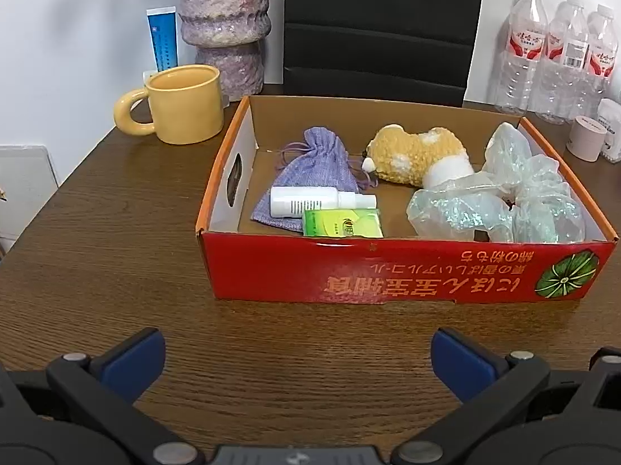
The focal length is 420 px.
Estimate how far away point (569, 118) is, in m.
0.593
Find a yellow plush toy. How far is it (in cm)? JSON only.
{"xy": [415, 154], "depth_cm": 40.2}
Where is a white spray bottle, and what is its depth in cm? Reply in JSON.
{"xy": [311, 199], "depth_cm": 37.0}
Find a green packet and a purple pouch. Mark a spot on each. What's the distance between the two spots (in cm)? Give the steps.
Green packet: pixel (343, 222), depth ≈ 35.0 cm
Purple pouch: pixel (319, 163), depth ≈ 41.3 cm
Offset across the image ≈ 6.2 cm
Depth offset = 41.3 - 35.0 = 6.3 cm
Straight-line distance = sqrt(offset across the image^2 + depth offset^2) = sqrt(6.2^2 + 6.3^2) = 8.8 cm
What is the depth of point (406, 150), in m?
0.404
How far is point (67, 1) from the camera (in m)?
0.616
